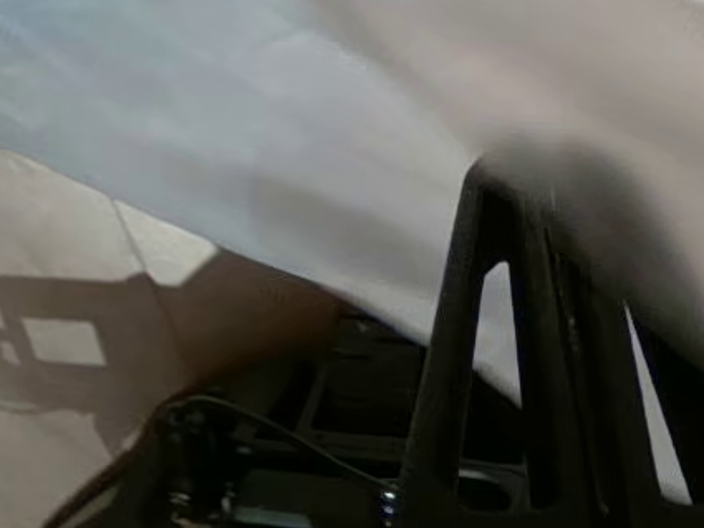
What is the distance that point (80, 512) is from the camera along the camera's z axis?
2.135 feet

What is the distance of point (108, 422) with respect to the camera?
3.269 ft

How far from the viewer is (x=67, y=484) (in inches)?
43.47

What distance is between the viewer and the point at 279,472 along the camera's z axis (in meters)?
0.579

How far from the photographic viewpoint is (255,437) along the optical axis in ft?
1.959

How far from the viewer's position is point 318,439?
62.0 centimetres

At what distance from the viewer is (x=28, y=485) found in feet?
3.699

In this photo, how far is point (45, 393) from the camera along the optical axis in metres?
0.989
